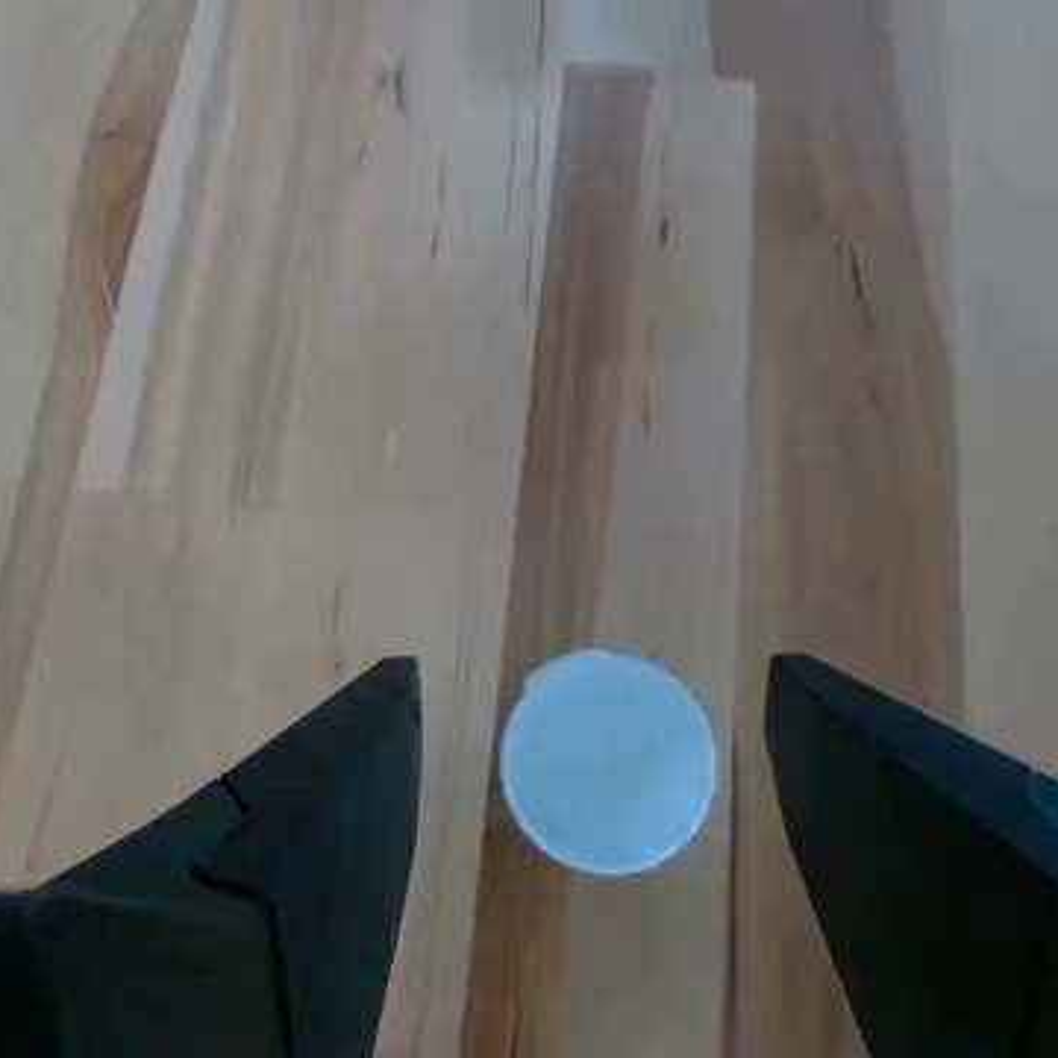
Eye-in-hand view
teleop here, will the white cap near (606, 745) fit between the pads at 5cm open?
Yes
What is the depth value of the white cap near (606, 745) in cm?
11.5
